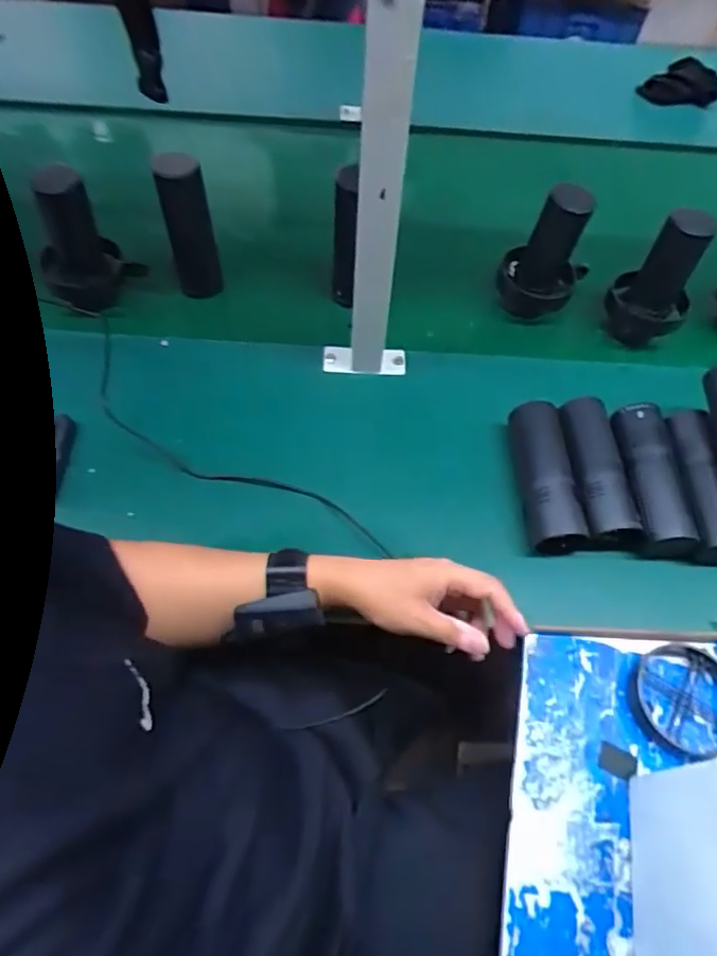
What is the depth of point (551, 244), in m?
0.716
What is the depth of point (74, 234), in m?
0.681
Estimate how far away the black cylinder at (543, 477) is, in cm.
65.5
